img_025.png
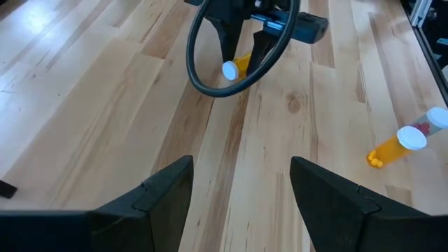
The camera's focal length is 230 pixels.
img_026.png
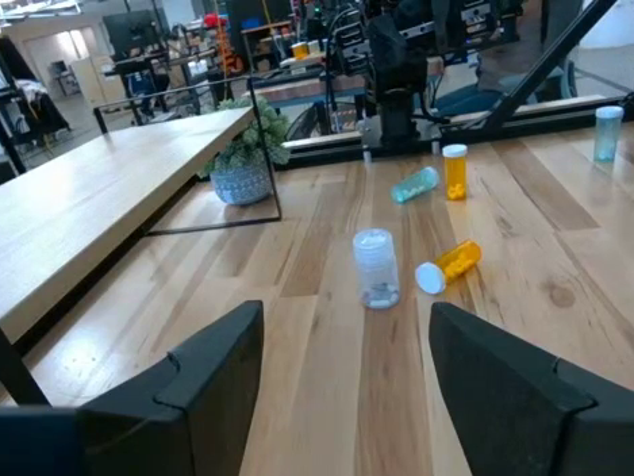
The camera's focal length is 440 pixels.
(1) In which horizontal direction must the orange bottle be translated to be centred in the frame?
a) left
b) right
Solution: a)
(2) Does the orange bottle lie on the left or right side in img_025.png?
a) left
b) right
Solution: b)
